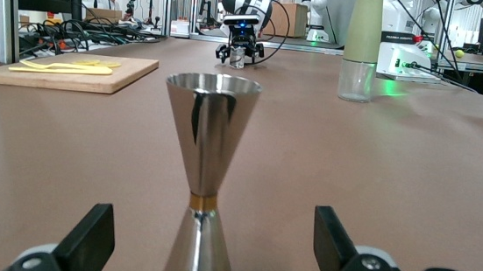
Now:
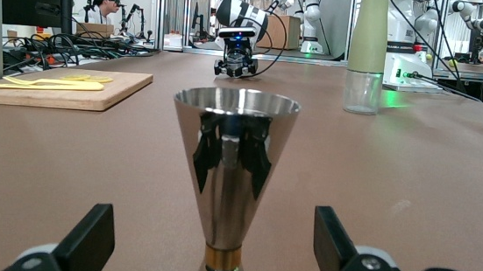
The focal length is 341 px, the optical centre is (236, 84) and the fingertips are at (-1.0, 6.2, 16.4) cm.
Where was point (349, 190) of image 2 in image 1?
[330, 167]
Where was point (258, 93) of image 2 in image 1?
[232, 78]
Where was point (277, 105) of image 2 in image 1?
[245, 87]
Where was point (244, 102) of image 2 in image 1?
[221, 85]
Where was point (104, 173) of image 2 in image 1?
[113, 147]
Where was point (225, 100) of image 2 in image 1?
[206, 83]
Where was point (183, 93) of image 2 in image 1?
[173, 76]
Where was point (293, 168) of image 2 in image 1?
[281, 147]
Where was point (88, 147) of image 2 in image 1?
[98, 124]
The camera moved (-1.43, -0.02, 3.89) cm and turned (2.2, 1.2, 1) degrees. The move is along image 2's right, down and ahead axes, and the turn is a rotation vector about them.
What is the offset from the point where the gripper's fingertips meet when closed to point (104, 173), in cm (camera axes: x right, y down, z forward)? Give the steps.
In image 1: (113, 147)
Lens distortion: small
Without the rotation = (113, 147) rotated by (-2.2, -1.2, -1) degrees = (105, 163)
Parallax in y = 163 − 173 = -10 px
Pixels from centre = 163 − 84 = 79 px
Depth = (focal length × move down − pixels from centre × move ahead) / parallax = (341 × (-0.02) − 79 × 3.89) / (-10) = (-6.82 − 307.31) / (-10) = -314.13 / (-10) = 31.4 cm
Right of the camera ≈ -12.3 cm
Down from the camera ≈ 8.3 cm
Offset = (right, down, depth) − fingertips = (-12.3, 8.3, 31.4) − (-1.0, 6.2, 16.4) = (-11.3, 2.1, 15.0) cm
Between the fingers? no
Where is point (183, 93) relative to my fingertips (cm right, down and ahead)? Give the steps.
In image 1: (173, 76)
Lens distortion: small, but the parallax is too slight for a reliable depth
Depth ≈ 15.8 cm
Right of the camera = (x − centre x) × depth / focal length = (183 − 236) × 15.8 / 341 = -2.5 cm
Down from the camera = (y − centre y) × depth / focal length = (93 − 84) × 15.8 / 341 = 0.4 cm
Offset = (right, down, depth) − fingertips = (-2.5, 0.4, 15.8) − (-1.0, 6.2, 16.4) = (-1.5, -5.8, -0.6) cm
Between the fingers? no
